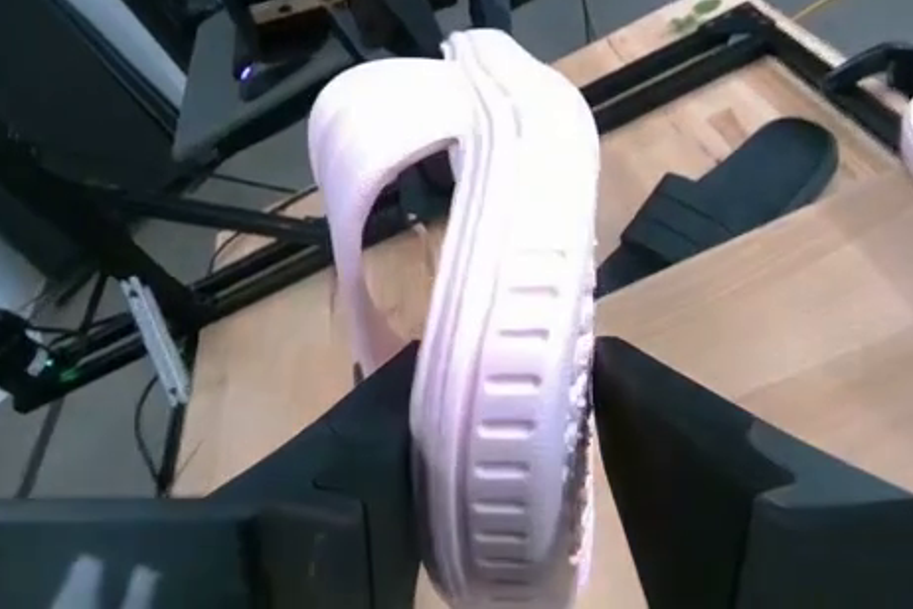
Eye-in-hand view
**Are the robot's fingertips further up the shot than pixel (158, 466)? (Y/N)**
Y

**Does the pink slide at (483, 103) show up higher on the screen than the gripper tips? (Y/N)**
Y

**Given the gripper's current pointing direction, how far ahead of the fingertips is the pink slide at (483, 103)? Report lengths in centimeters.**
0.9 centimeters

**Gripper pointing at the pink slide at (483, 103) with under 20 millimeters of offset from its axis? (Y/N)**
N

